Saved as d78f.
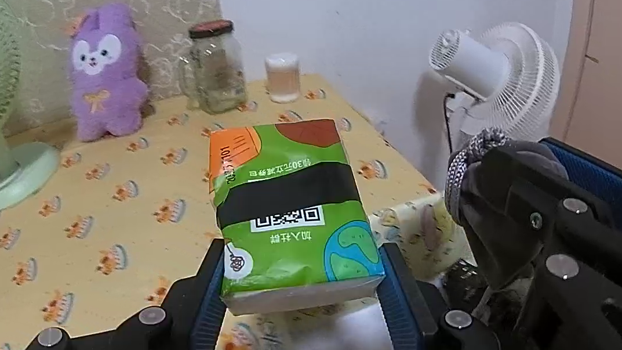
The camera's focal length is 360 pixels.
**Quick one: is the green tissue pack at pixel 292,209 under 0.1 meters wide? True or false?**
True.

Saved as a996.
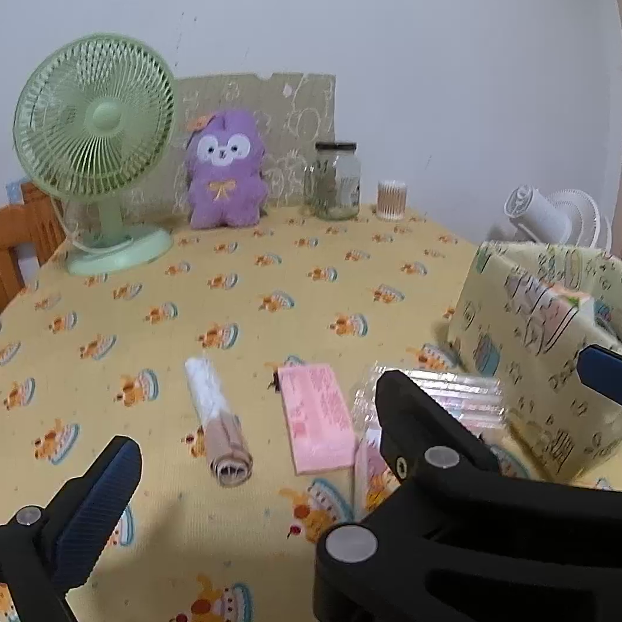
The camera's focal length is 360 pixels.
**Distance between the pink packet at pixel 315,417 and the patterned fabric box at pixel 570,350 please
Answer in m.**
0.159

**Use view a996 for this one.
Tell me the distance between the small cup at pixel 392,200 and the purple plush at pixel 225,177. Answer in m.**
0.302

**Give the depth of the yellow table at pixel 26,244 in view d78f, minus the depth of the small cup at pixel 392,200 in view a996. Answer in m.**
-0.287

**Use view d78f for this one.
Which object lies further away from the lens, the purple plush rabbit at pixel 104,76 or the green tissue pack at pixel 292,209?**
purple plush rabbit

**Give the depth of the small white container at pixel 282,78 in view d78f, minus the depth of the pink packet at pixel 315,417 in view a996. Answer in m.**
0.352

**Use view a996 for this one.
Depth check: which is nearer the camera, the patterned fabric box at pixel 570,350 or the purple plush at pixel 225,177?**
patterned fabric box

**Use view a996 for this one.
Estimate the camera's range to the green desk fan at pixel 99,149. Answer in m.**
0.343

